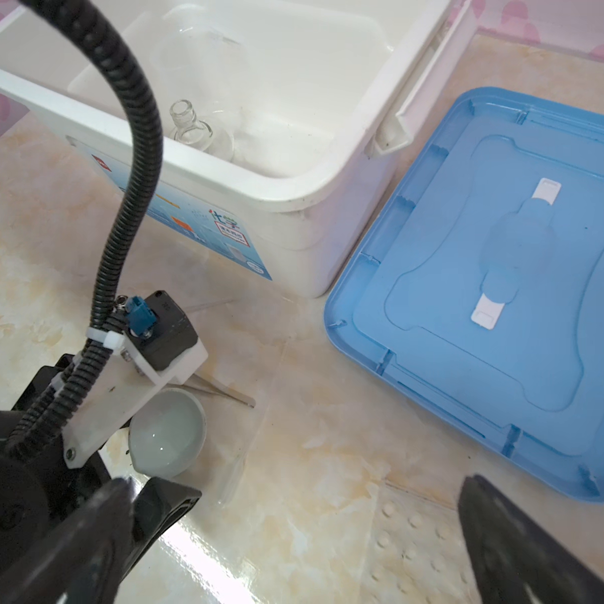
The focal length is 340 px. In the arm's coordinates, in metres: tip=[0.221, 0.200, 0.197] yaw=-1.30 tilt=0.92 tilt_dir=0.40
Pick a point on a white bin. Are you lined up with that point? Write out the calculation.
White bin: pixel (318, 78)
Where the gripper would land, going straight down: (331, 483)
Gap right in the picture ~ 0.009 m (measured in the arm's xy plane; from this camera angle, the point appears left of the landing spot)
Gap up in the picture ~ 0.351 m
Picture right, in the arm's axes = (cos(yaw), sin(yaw)) = (cos(-1.30), sin(-1.30)) = (0.267, -0.964)
Picture up, in the arm's axes = (-sin(yaw), cos(yaw)) = (0.964, 0.267)
Move = gap right * picture right + gap up * picture up = 0.009 * (0.267, -0.964) + 0.351 * (0.964, 0.267) = (0.341, 0.085) m
Goal = tip + move = (0.221, 0.200) + (0.341, 0.085) = (0.562, 0.285) m
Distance to move = sqrt(0.341**2 + 0.085**2) = 0.351 m
Lined up (within 0.02 m)? 0.351 >= 0.02, so no
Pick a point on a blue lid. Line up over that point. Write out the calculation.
Blue lid: pixel (513, 298)
Where the gripper would land, going straight down: (331, 483)
Gap right in the picture ~ 0.164 m
Gap up in the picture ~ 0.133 m
Picture right, in the arm's axes = (cos(yaw), sin(yaw)) = (cos(-1.30), sin(-1.30)) = (0.267, -0.964)
Picture up, in the arm's axes = (-sin(yaw), cos(yaw)) = (0.964, 0.267)
Move = gap right * picture right + gap up * picture up = 0.164 * (0.267, -0.964) + 0.133 * (0.964, 0.267) = (0.172, -0.123) m
Goal = tip + move = (0.221, 0.200) + (0.172, -0.123) = (0.393, 0.077) m
Distance to move = sqrt(0.172**2 + (-0.123)**2) = 0.211 m
Already lined up (within 0.02 m)? 0.211 >= 0.02, so no
